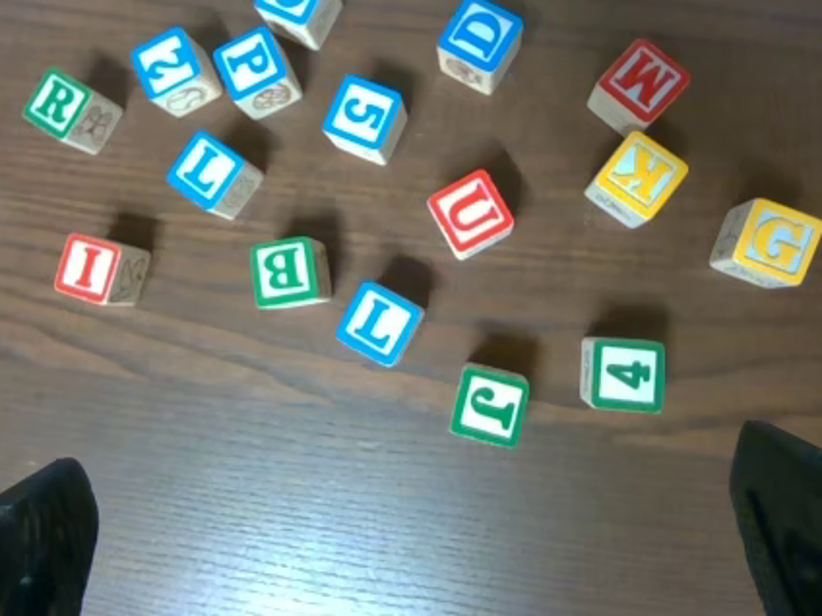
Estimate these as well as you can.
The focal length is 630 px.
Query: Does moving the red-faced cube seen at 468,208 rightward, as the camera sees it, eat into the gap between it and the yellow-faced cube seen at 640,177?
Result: yes
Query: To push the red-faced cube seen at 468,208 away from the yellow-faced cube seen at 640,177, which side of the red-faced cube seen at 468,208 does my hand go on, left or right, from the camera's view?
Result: right
